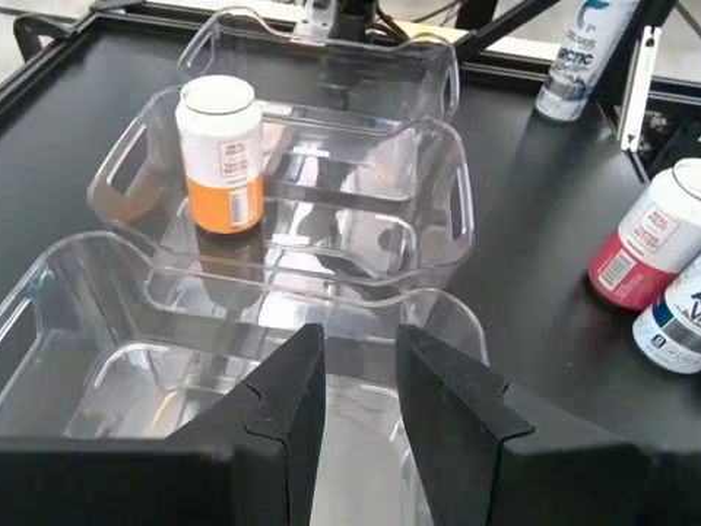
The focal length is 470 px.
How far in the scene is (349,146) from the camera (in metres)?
0.544

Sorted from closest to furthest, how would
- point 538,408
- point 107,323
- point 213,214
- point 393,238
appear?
point 538,408 < point 107,323 < point 213,214 < point 393,238

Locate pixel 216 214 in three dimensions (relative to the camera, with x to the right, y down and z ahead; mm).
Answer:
(-115, -42, 398)

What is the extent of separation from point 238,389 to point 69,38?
28.90 inches

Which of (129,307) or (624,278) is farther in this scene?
(624,278)

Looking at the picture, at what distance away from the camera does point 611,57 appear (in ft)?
2.154

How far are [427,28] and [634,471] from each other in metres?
0.823

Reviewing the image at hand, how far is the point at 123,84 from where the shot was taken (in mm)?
586

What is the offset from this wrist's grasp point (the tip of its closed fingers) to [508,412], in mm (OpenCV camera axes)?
(19, 1, -42)

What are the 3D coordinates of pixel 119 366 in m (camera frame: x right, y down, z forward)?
(-0.167, 0.074, 0.328)

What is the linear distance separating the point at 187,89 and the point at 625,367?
0.407 m

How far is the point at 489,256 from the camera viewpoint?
458 mm

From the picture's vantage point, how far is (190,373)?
339 millimetres

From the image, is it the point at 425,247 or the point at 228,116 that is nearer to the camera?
the point at 228,116

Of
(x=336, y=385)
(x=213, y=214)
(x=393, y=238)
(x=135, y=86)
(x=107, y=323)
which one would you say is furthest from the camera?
(x=135, y=86)

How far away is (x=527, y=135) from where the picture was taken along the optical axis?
2.014 ft

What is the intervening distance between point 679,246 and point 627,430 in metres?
0.141

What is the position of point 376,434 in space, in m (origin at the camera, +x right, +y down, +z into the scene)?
(0.017, 0.119, 0.327)

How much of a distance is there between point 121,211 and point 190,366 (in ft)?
0.410

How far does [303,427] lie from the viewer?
0.075m

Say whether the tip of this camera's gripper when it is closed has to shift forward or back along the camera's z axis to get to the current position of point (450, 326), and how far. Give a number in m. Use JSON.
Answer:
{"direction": "forward", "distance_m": 0.169}

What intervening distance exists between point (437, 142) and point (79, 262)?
0.999 ft

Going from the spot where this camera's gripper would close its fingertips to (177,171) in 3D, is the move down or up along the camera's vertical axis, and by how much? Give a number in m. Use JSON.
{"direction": "up", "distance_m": 0.104}

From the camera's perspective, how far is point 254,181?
15.56 inches

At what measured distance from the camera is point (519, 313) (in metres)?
0.416

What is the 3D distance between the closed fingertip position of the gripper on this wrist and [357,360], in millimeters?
260

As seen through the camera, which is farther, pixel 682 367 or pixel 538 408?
pixel 682 367
